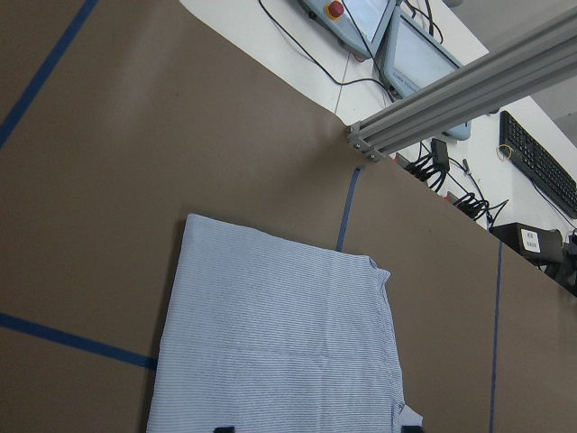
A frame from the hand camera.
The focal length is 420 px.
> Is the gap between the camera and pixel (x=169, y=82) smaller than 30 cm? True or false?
false
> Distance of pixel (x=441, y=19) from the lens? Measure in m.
1.127 m
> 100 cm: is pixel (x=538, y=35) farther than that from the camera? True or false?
false
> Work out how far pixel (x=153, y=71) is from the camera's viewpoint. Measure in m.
0.470 m
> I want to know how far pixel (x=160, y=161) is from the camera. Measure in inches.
17.8 in
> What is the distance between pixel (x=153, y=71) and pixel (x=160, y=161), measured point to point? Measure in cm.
10.5 cm
